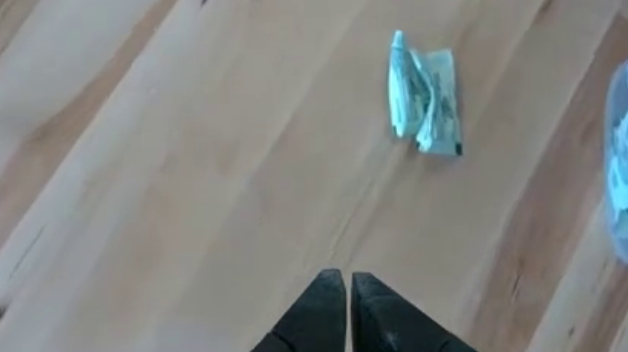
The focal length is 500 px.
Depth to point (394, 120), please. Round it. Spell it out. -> Twenty-eight centimetres
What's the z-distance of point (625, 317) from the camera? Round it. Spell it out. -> Twenty-eight centimetres
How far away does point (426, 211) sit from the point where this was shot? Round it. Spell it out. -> Twenty-eight centimetres
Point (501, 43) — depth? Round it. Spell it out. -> Thirty-one centimetres
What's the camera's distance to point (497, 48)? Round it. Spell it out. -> Thirty centimetres
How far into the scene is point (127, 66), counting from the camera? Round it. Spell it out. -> Twenty-seven centimetres
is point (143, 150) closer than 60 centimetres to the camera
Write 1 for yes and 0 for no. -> 1
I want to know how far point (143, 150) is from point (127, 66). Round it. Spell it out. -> Five centimetres
